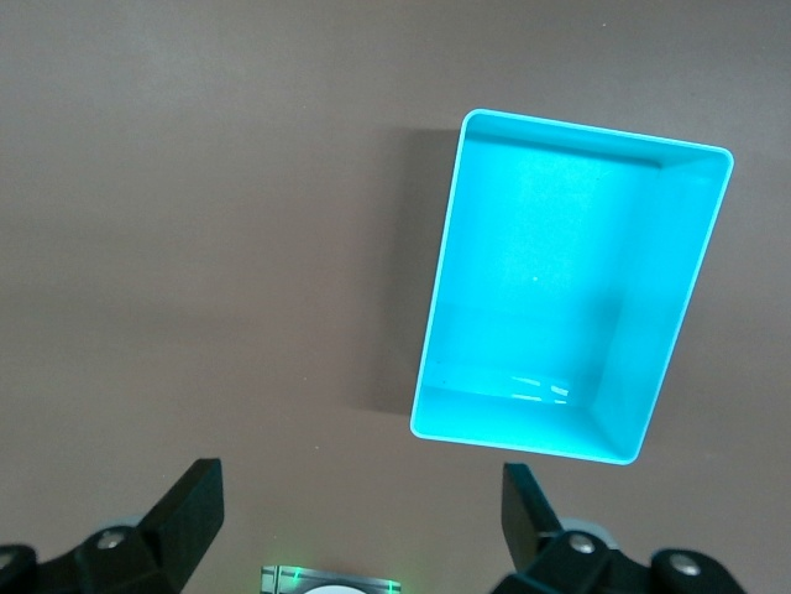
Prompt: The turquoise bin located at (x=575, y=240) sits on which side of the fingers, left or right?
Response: right

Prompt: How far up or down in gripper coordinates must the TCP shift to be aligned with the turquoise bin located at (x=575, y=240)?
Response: Up 8.1cm

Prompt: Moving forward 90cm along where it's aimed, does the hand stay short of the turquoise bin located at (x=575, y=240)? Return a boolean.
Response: False

